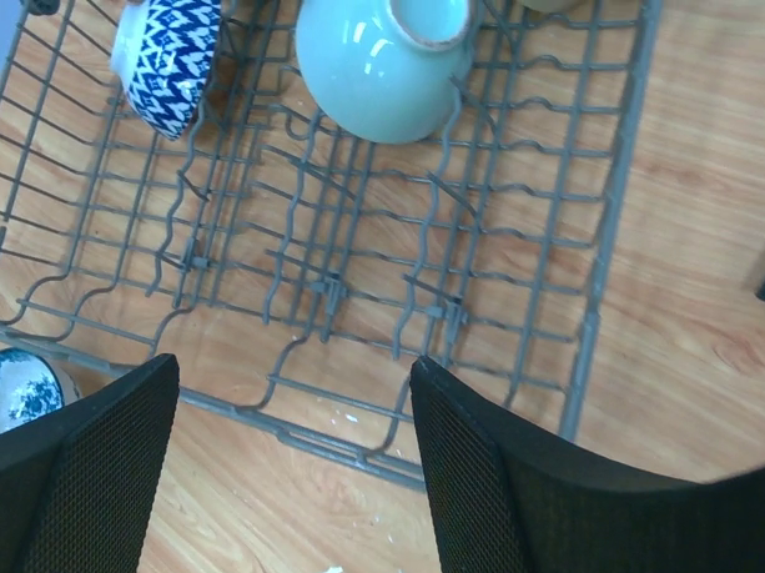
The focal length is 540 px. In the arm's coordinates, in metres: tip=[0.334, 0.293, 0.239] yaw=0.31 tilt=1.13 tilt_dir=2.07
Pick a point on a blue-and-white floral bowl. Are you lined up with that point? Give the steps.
Blue-and-white floral bowl: pixel (162, 50)
Where the gripper would land if lowered vertically: (433, 397)
Gap right in the image ≈ -0.152 m
Gap up in the image ≈ 0.227 m
Image right, in the arm's axes = (cos(yaw), sin(yaw)) = (cos(0.31), sin(0.31)) = (0.952, 0.305)
Image up, in the arm's axes = (-sin(yaw), cos(yaw)) = (-0.305, 0.952)
Move = gap right × image right + gap up × image up = -0.152 × (0.952, 0.305) + 0.227 × (-0.305, 0.952) = (-0.214, 0.170) m
Goal = tip + move = (0.334, 0.293) + (-0.214, 0.170) = (0.120, 0.463) m
Length of the move = √((-0.214)² + 0.170²) = 0.273 m
Lined up (within 0.02 m)? 0.273 ≥ 0.02, so no
